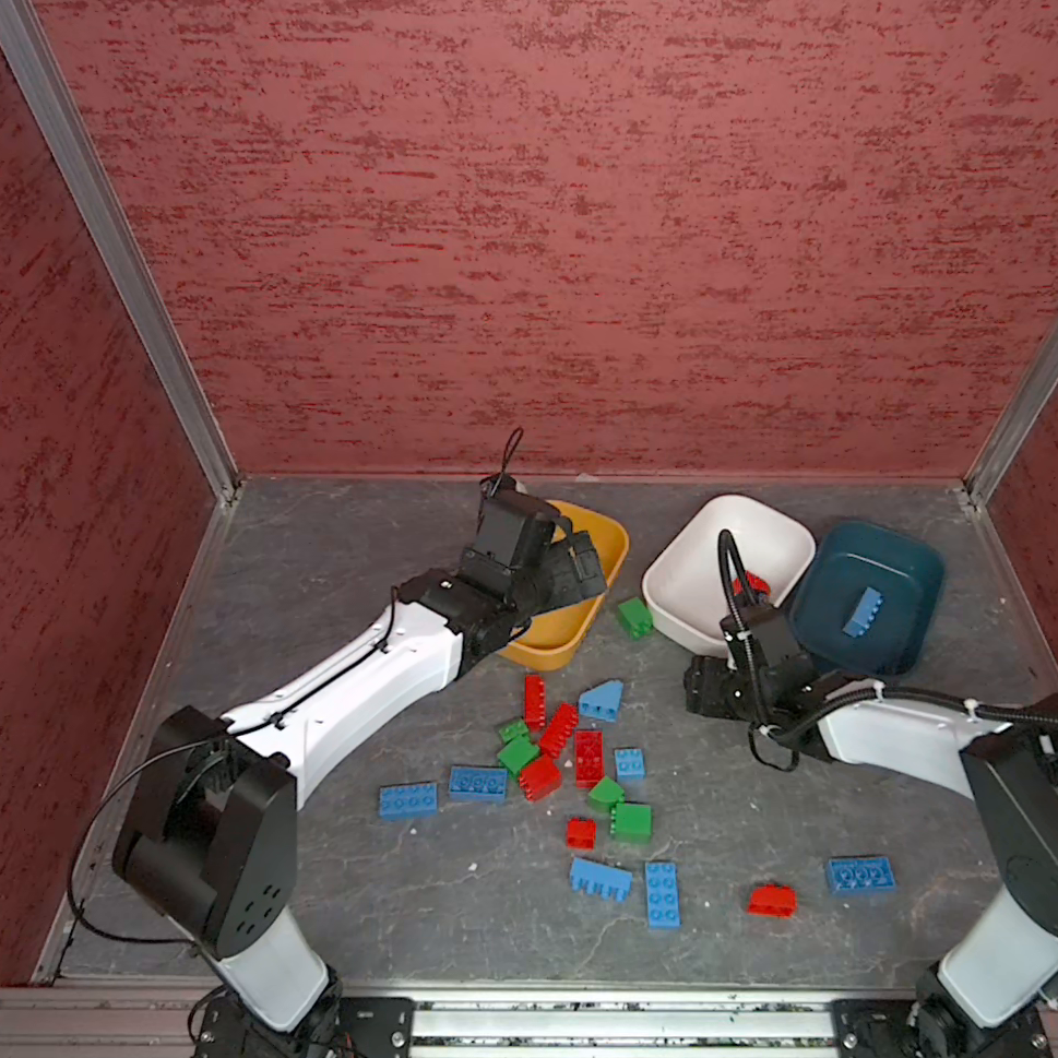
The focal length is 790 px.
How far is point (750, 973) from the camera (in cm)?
80.5
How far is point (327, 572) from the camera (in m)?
1.129
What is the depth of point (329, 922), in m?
0.837
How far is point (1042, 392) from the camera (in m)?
1.104
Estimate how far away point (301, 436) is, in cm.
121.8
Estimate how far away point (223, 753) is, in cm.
49.0
